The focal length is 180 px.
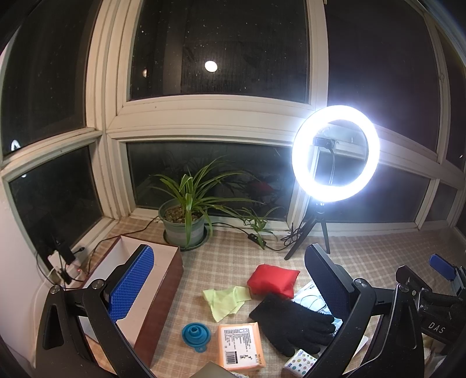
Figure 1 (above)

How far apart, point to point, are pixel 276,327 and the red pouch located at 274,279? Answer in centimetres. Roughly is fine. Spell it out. thirteen centimetres
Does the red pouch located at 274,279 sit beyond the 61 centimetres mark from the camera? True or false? false
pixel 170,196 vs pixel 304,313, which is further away pixel 170,196
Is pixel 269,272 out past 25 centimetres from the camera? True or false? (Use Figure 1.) true
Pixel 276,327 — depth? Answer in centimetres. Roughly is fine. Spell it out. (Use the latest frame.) thirty centimetres
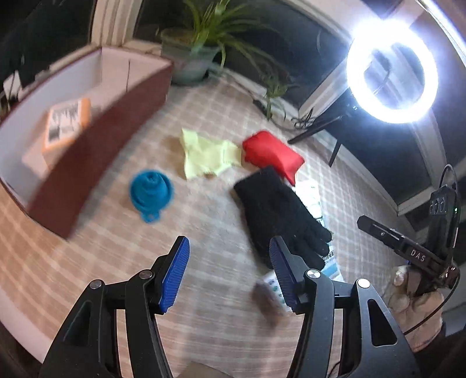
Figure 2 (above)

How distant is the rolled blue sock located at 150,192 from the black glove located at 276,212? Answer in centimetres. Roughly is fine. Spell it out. twenty centimetres
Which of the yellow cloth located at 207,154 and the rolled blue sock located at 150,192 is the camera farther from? the yellow cloth
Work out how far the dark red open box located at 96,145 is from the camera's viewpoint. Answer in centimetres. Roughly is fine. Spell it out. sixteen centimetres
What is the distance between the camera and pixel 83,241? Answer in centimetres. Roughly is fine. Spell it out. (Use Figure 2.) sixteen centimetres
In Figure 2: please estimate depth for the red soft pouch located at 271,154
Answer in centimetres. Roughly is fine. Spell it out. thirty-one centimetres
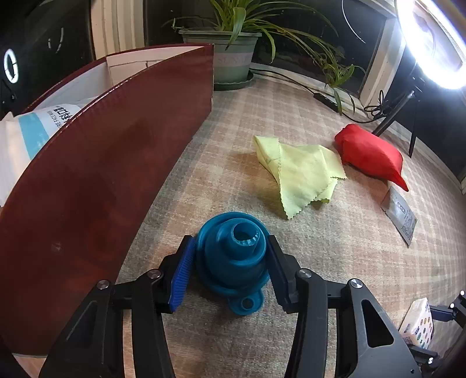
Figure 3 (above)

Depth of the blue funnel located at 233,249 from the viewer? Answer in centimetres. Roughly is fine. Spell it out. nine centimetres
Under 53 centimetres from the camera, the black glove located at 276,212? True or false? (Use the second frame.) true
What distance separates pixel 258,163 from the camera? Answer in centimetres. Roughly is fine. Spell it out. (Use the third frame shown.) eighteen centimetres
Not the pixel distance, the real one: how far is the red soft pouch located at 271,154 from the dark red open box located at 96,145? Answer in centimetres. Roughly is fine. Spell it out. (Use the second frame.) twenty-seven centimetres
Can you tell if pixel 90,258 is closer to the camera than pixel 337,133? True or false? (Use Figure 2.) true
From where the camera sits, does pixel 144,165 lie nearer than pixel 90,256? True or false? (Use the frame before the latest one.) false
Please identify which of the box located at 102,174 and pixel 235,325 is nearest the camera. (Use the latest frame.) the box located at 102,174
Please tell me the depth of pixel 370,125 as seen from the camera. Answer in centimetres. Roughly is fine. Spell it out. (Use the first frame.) thirty-one centimetres
